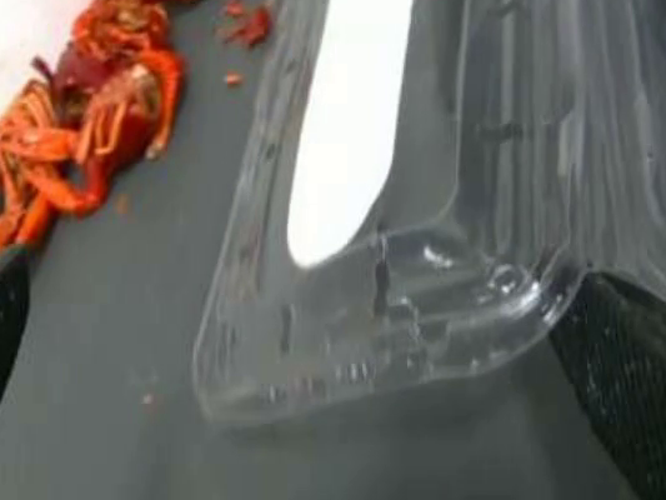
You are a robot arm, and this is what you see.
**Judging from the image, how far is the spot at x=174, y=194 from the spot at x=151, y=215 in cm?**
1.2 centimetres

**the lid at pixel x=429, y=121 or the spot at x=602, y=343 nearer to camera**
The spot at x=602, y=343

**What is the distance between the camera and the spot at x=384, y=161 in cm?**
19.4 centimetres

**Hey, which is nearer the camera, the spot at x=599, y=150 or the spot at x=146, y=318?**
The spot at x=599, y=150

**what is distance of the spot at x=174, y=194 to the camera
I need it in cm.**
24.9 centimetres

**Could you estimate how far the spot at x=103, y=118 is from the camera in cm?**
25.7 centimetres

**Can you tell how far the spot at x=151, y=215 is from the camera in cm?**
24.9 centimetres

